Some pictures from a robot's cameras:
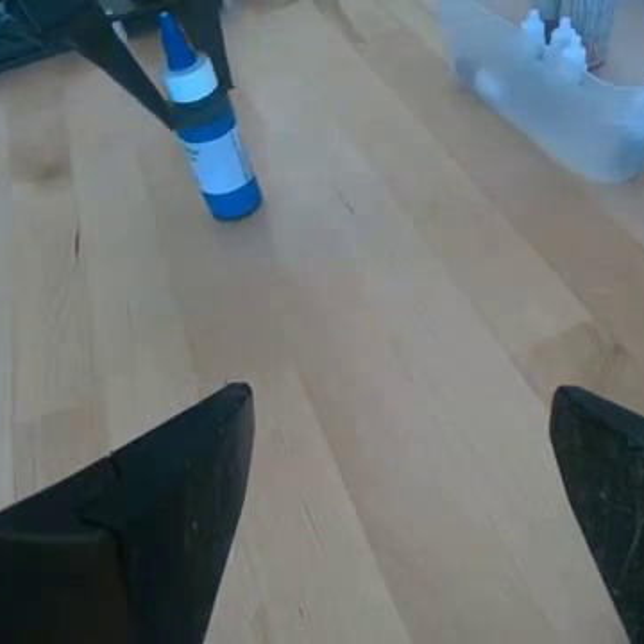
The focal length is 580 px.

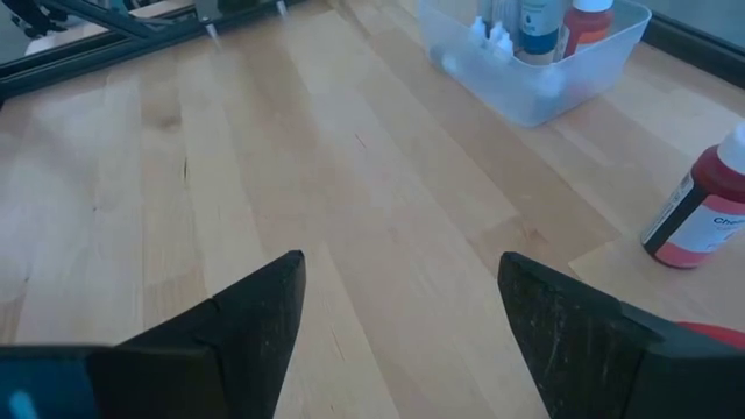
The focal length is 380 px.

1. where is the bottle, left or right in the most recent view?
right
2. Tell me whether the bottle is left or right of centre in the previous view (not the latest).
left
